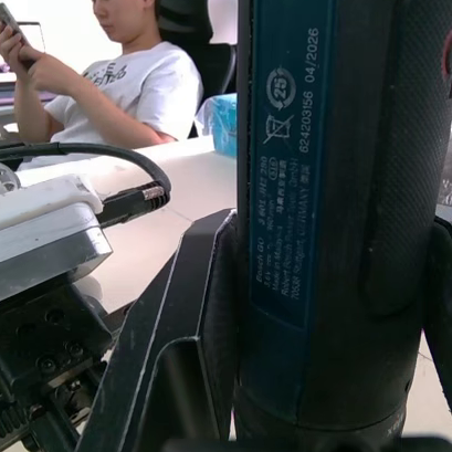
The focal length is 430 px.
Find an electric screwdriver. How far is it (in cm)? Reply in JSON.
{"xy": [357, 27], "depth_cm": 5.6}
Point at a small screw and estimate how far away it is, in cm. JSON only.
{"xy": [48, 366], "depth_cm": 13.6}
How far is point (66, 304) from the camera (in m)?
0.15
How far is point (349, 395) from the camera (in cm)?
7.8
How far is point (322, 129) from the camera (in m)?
0.06
